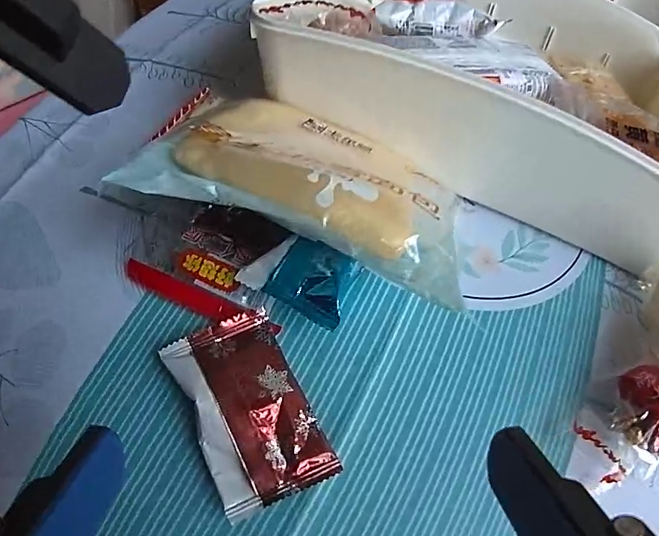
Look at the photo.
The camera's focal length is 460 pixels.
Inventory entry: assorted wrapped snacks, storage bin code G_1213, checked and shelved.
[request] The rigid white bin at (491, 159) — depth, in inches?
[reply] 9.2 in
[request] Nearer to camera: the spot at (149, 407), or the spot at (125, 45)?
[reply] the spot at (149, 407)
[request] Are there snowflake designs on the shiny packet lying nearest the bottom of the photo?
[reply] Yes, it has silvery snowflakes printed on it.
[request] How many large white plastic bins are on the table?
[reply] One.
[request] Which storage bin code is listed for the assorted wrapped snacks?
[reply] The listed storage bin code is G_1213.
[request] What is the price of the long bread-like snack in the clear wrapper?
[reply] Can't tell from the photo.
